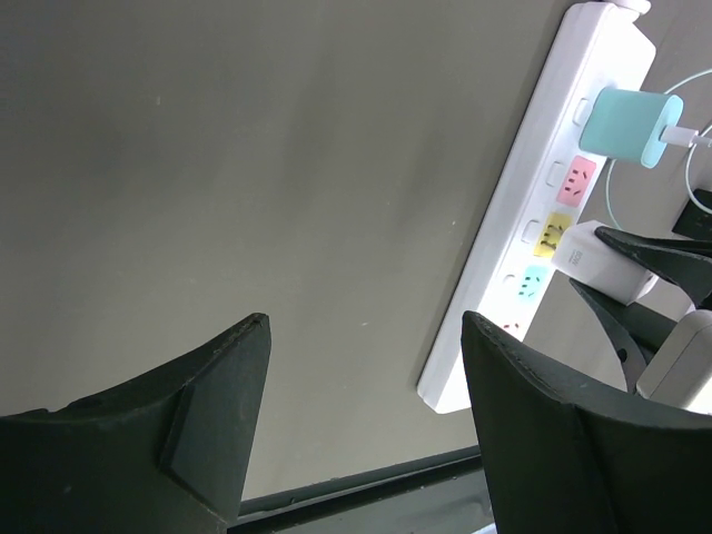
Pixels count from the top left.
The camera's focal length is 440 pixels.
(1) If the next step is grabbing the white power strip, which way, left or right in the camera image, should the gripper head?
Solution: Right
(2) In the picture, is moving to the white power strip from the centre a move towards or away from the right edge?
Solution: Towards
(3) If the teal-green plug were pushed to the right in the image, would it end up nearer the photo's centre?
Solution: No
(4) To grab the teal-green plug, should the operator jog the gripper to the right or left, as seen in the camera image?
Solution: Right
